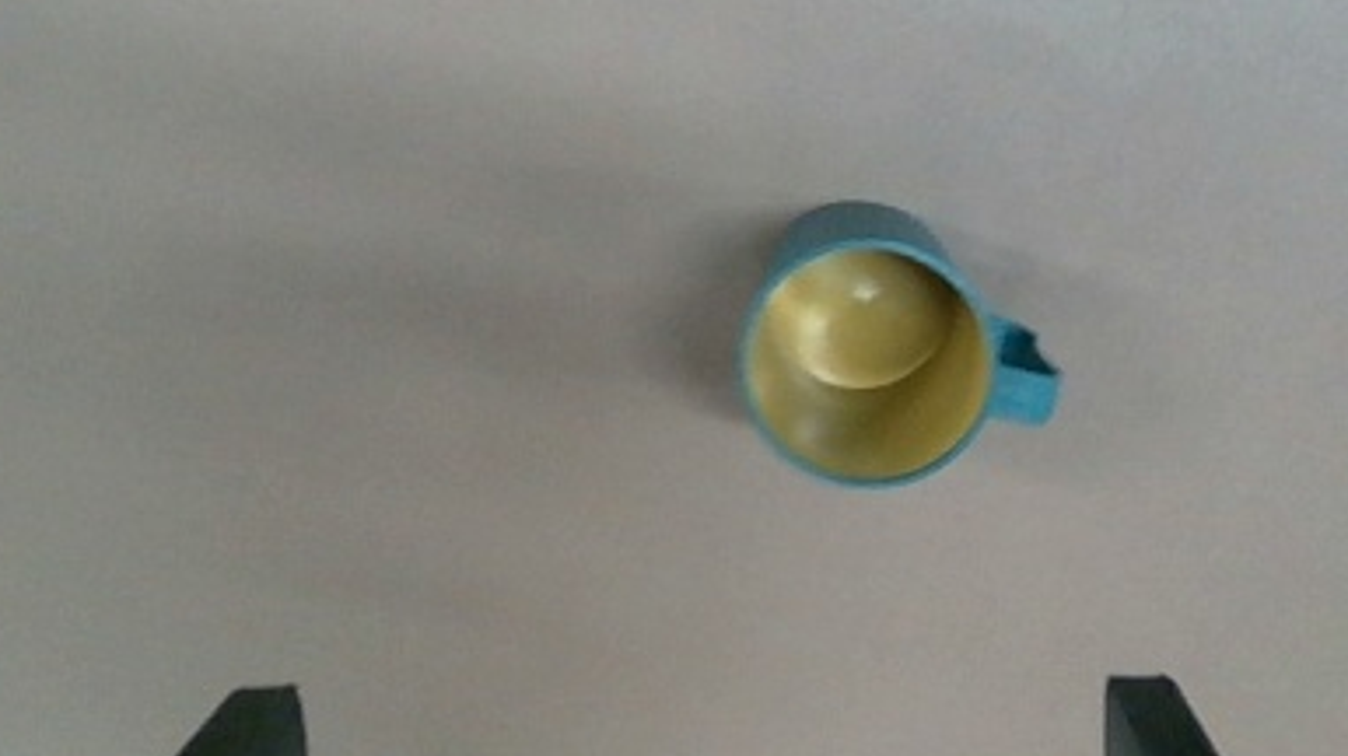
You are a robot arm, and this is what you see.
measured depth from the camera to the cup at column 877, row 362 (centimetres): 52
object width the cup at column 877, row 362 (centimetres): 9
